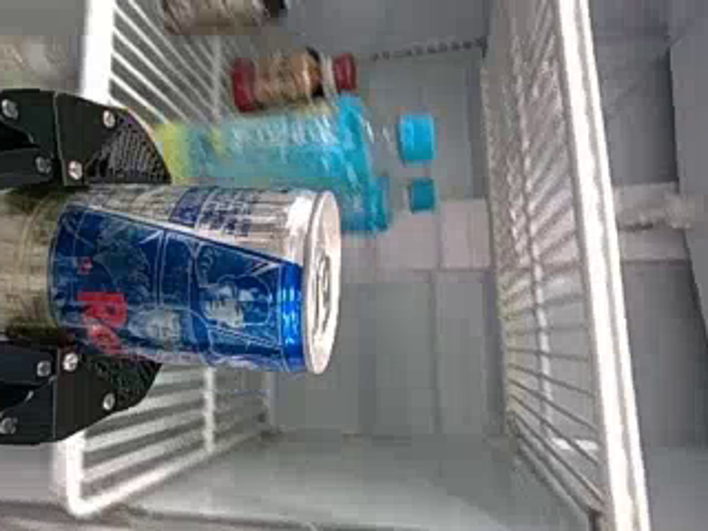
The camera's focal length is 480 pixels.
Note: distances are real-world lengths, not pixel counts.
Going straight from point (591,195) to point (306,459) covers 13 inches.
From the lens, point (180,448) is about 15 inches away.
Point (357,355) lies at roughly 23 inches from the camera.
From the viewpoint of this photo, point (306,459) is 17 inches away.
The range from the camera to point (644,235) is 21 inches.
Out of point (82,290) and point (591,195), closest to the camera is point (82,290).
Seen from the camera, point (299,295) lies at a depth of 5 inches.
